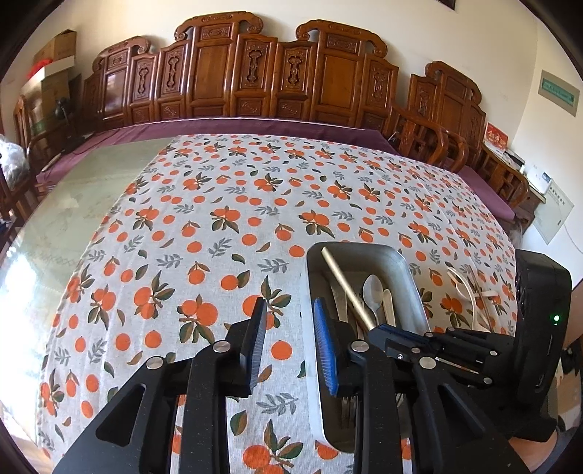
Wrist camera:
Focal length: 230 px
Find the distance between the point at (435,212) and the camera. Measure in m.
=> Roughly 0.435 m
Let me know the depth of the point at (118,216). Measure in m.
=> Roughly 0.311 m
Find the distance between the point at (239,301) and the point at (118,216). Measure in m.
=> Roughly 0.280 m
does the point at (209,104) sit closer to the lens than the point at (286,197) does
=> No
Give me the range from the camera to the point at (297,346). Measure in m.
=> Roughly 0.212 m
Less than 0.5 m from the camera: is that where the point at (239,301) is?
=> Yes
